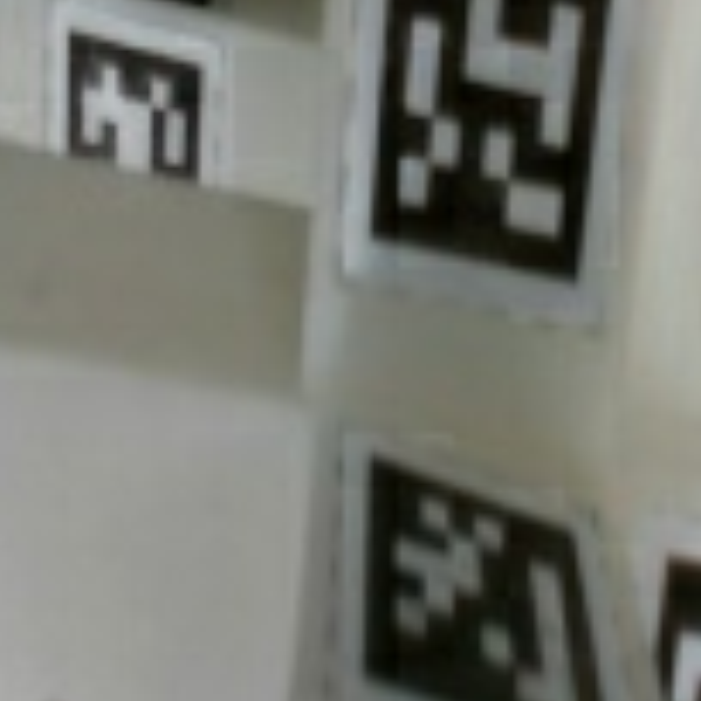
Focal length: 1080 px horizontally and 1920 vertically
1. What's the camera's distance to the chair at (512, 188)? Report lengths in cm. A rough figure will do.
10
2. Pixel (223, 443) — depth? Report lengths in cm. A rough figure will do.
10
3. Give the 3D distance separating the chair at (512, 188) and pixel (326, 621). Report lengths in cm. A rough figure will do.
3
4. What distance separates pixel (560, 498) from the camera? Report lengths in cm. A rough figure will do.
10
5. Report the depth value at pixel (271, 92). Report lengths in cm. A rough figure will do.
17
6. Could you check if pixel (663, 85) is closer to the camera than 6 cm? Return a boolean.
False
